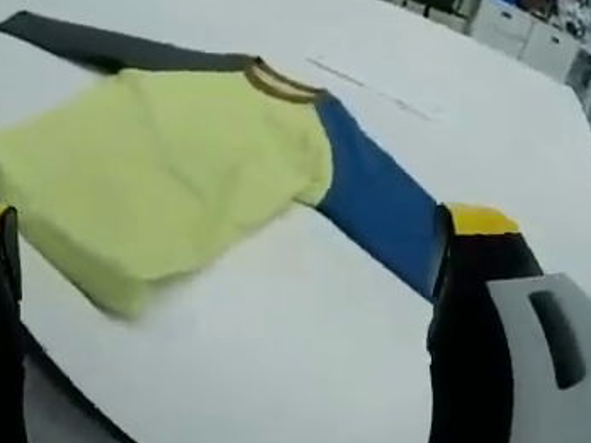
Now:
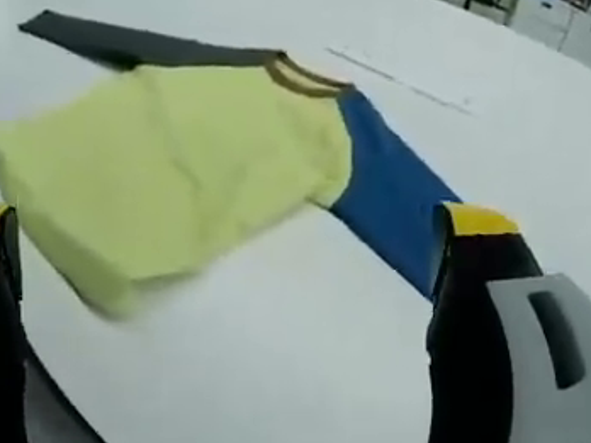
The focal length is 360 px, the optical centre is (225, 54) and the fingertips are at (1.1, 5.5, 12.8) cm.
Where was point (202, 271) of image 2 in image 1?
[201, 271]
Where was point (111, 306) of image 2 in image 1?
[119, 306]
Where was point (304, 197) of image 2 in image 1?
[291, 198]
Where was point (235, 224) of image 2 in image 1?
[231, 226]
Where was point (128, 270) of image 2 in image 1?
[132, 271]
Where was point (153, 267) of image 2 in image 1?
[158, 268]
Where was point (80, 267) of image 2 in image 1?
[84, 268]
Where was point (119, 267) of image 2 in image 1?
[124, 268]
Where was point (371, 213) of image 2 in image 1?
[356, 212]
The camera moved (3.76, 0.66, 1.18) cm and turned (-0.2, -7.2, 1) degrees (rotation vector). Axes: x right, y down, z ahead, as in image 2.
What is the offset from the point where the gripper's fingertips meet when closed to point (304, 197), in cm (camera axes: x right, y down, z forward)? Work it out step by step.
Same point in image 1: (291, 198)
Lens distortion: significant, but it mostly cancels in the depth
Corrected for the turn = (291, 198) rotated by (0.2, 7.2, -1) degrees = (342, 200)
Parallax in x = 342 - 304 = 38 px
Pixels from centre = 342 - 225 = 117 px
Depth = (focal length * move right - pixels from centre * move ahead) / parallax = (360 * 3.76 - 117 * 1.18) / 38 = (1353.6 - 138.06) / 38 = 1215.54 / 38 = 32.0 cm
Right of the camera ≈ 7.6 cm
Down from the camera ≈ 13.8 cm
Offset = (right, down, depth) - fingertips = (7.6, 13.8, 32.0) - (1.1, 5.5, 12.8) = (6.5, 8.3, 19.2) cm
Between the fingers? no
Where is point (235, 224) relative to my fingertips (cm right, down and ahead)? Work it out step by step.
Same point in image 1: (231, 226)
Lens distortion: significant, but it mostly cancels in the depth
Corrected for the turn = (231, 226) rotated by (0.2, 7.2, -1) degrees = (280, 226)
Parallax in x = 280 - 235 = 45 px
Pixels from centre = 280 - 225 = 55 px
Depth = (focal length * move right - pixels from centre * move ahead) / parallax = (360 * 3.76 - 55 * 1.18) / 45 = (1353.6 - 64.9) / 45 = 1288.7 / 45 = 28.6 cm
Right of the camera ≈ 0.8 cm
Down from the camera ≈ 14.7 cm
Offset = (right, down, depth) - fingertips = (0.8, 14.7, 28.6) - (1.1, 5.5, 12.8) = (-0.3, 9.2, 15.8) cm
Between the fingers? no
